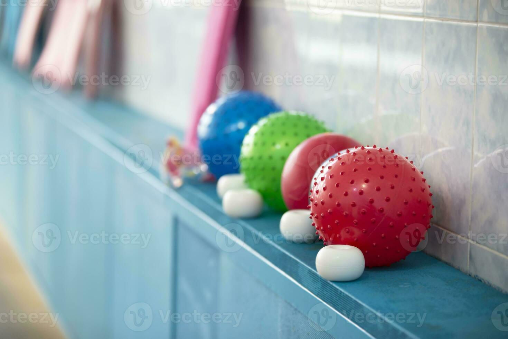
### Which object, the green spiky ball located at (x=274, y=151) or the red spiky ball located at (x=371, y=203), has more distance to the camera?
green spiky ball

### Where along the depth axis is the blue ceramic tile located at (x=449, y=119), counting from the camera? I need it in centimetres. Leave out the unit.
145

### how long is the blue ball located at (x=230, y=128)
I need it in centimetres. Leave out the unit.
16

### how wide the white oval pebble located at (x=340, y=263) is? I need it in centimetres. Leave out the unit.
7

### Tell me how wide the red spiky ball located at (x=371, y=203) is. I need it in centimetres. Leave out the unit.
18

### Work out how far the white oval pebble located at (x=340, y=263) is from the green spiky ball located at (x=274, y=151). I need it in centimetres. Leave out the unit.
31

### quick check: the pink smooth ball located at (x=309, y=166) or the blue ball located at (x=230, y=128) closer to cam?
pink smooth ball

